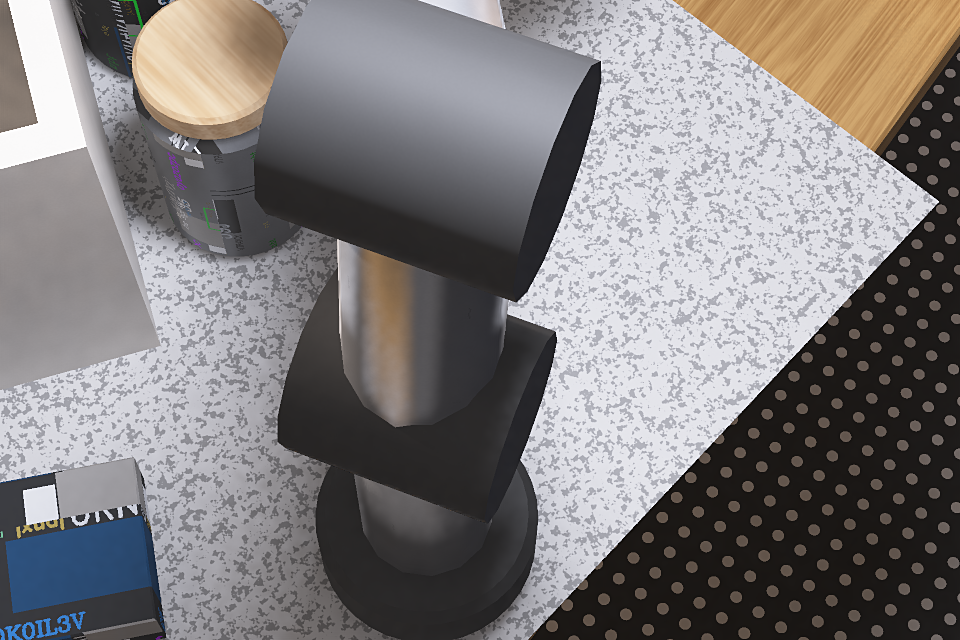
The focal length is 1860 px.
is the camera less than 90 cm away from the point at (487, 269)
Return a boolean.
true
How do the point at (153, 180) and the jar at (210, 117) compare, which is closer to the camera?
Looking at the point at (153, 180) and the jar at (210, 117), the camera sits closer to the jar at (210, 117).
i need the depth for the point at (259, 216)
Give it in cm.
The point at (259, 216) has a depth from the camera of 77.5 cm.
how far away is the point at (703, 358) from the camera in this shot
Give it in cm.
The depth of the point at (703, 358) is 79.1 cm.
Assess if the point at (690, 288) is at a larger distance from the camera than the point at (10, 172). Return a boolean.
true
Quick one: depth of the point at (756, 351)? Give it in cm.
The image puts the point at (756, 351) at a depth of 79.3 cm.
